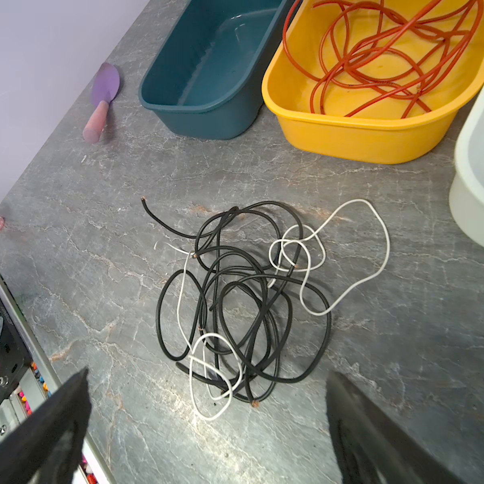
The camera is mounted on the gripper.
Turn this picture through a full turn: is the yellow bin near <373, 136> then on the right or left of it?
Right

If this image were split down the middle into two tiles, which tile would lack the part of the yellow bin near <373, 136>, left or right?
Left

